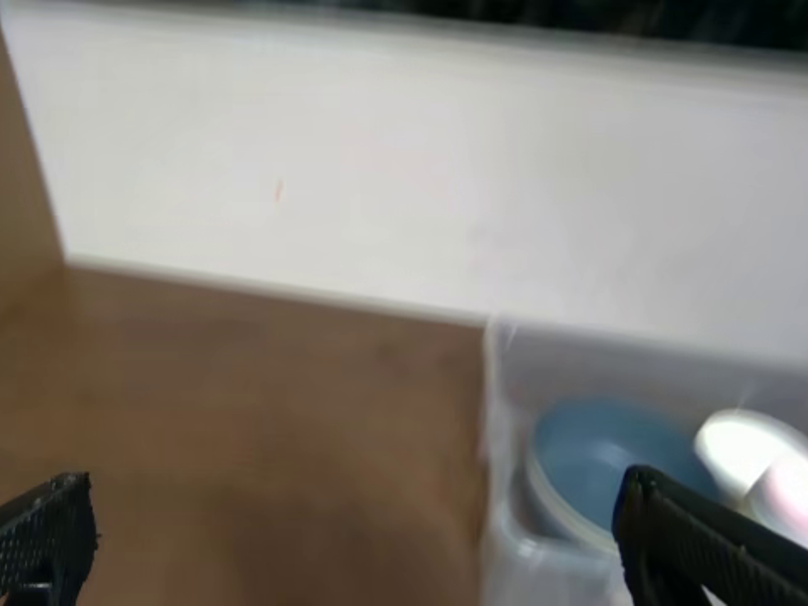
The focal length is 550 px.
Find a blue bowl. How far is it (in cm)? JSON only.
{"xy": [600, 435], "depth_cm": 55.9}
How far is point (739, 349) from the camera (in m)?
0.751
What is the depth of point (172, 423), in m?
0.627
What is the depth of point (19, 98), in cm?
70.4
